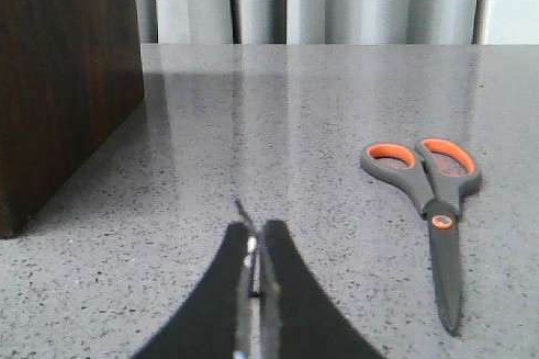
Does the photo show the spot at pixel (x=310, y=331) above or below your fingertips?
Below.
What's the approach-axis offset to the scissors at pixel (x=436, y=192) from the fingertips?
0.195 m.
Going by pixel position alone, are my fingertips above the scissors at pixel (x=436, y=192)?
No.
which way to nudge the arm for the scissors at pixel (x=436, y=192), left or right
Right.
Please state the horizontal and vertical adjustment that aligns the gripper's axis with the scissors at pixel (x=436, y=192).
0.110 m right; 0.093 m down.
